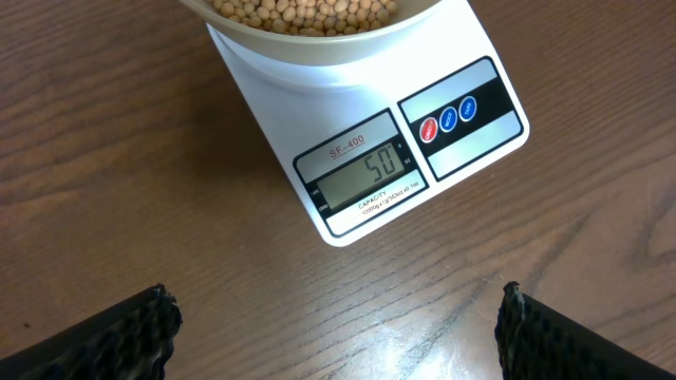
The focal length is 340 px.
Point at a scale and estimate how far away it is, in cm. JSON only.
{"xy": [386, 125], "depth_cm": 21.3}
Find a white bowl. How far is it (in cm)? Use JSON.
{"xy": [294, 49], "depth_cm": 13.6}
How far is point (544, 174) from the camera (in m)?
0.23
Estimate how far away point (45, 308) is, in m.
0.21
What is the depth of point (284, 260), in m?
0.22
